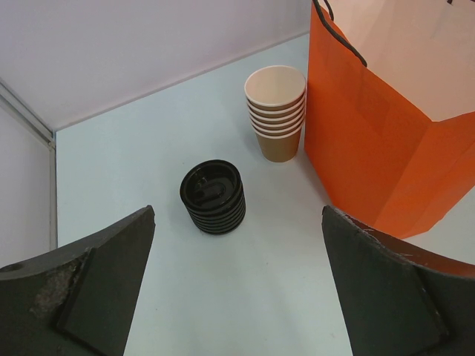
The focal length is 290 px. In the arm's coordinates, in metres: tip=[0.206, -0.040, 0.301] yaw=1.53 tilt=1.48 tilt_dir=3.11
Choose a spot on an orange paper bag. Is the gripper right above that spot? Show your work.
Orange paper bag: pixel (390, 131)
Going straight down, the gripper lands at: (275, 313)
Offset right in the image ≈ 0.121 m
Offset up in the image ≈ 0.103 m
Image right, in the arm's axes = (cos(yaw), sin(yaw)) = (cos(1.53), sin(1.53)) = (0.041, 0.999)
Image up, in the arm's axes = (-sin(yaw), cos(yaw)) = (-0.999, 0.041)
Move = offset right * image right + offset up * image up = 0.121 * (0.041, 0.999) + 0.103 * (-0.999, 0.041) = (-0.098, 0.125) m
Target = tip + move = (0.206, -0.040) + (-0.098, 0.125) = (0.108, 0.085) m
Distance to move = sqrt((-0.098)^2 + 0.125^2) = 0.159 m
Lined up (within 0.02 m)? 0.159 >= 0.02, so no
